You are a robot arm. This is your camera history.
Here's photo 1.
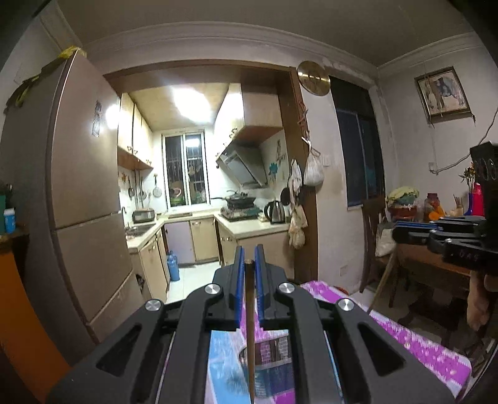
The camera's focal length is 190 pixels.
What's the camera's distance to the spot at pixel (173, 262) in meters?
Roughly 2.36 m.

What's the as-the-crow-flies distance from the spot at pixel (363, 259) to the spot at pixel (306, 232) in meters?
Around 0.78 m.

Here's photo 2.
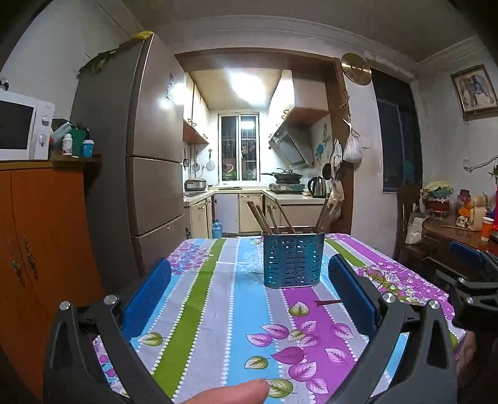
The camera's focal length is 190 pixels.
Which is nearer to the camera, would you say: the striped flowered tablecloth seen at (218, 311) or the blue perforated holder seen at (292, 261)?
The striped flowered tablecloth is the nearer one.

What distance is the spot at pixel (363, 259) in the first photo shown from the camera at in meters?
That's 1.63 m.

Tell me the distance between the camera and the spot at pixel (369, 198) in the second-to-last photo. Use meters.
Roughly 1.62 m.

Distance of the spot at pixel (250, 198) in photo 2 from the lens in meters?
Approximately 3.11 m.

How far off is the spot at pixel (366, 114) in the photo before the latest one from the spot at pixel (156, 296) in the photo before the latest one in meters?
That's roughly 2.91 m.

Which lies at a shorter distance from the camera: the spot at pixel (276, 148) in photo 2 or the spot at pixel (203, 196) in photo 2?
That's the spot at pixel (203, 196) in photo 2.

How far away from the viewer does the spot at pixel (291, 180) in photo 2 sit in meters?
Roughly 2.27 m from the viewpoint.

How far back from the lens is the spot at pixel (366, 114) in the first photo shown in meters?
Estimated at 1.70 m.

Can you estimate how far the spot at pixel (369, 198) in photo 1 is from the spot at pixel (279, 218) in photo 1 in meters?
I'd say 0.94 m.

